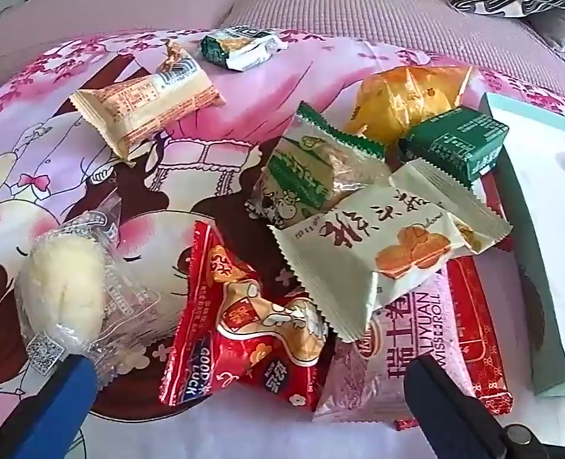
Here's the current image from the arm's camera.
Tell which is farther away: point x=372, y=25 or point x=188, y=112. Point x=372, y=25.
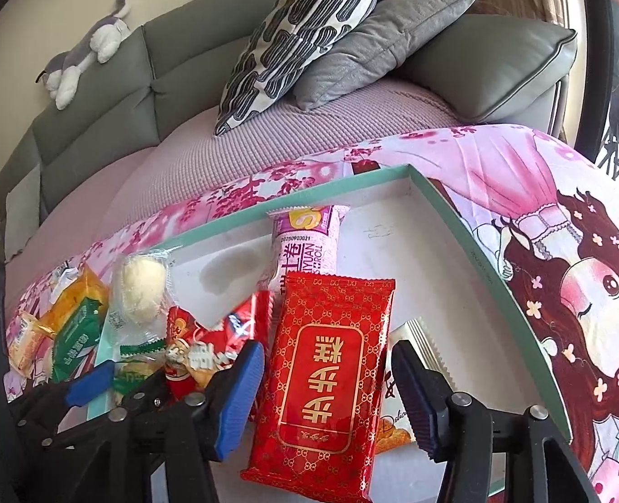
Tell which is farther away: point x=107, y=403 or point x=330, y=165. Point x=330, y=165.
